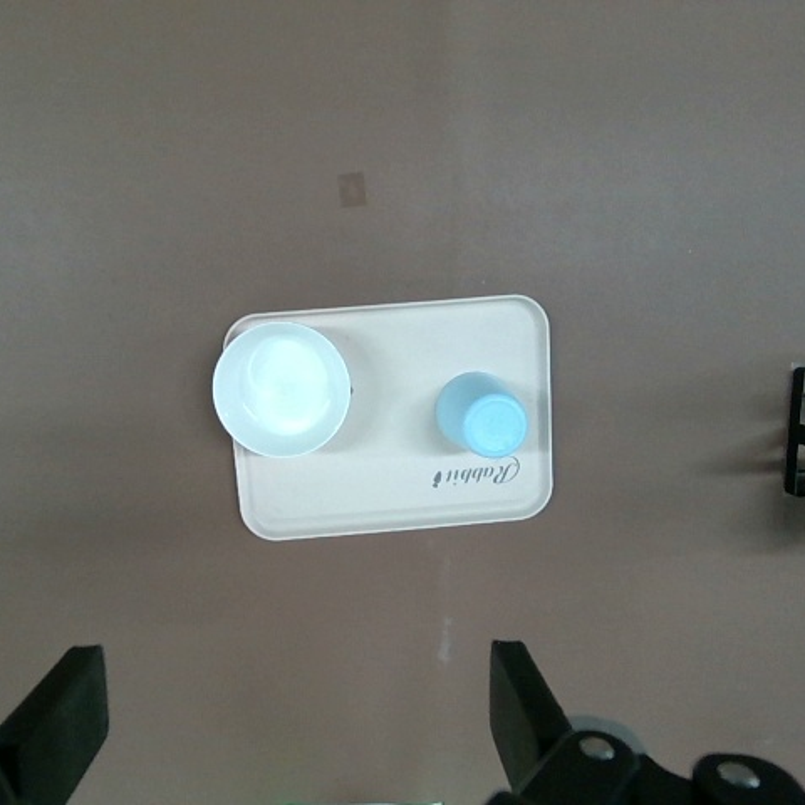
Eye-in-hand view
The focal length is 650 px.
[INFO] fingertips → the light blue cup seen at 480,418: 400 millimeters
